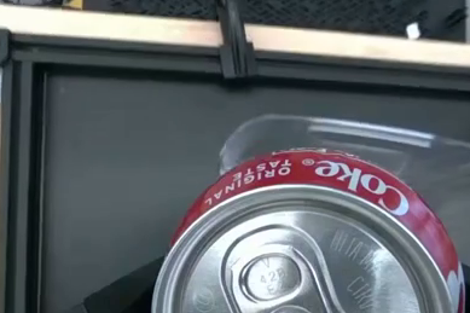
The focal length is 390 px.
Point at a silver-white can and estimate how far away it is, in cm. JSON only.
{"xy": [308, 301], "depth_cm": 7.3}
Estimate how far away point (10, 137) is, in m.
0.265
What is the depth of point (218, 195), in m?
0.078
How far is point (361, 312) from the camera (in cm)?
7.3
